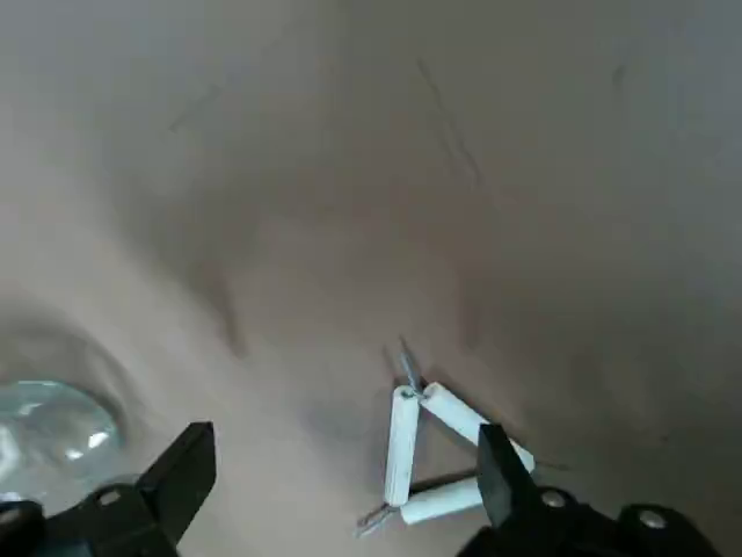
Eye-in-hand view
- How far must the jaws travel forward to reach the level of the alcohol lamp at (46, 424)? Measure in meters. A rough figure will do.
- That'd be 0.03 meters.
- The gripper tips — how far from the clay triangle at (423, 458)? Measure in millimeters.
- 55 millimeters in a straight line.
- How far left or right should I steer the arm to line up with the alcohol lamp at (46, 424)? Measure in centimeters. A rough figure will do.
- 13 centimeters to the left to line up with the alcohol lamp at (46, 424).
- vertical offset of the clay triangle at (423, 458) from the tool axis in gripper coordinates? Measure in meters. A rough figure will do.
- The up/down offset of the clay triangle at (423, 458) from the tool axis, in the gripper's frame, is 0.03 meters down.
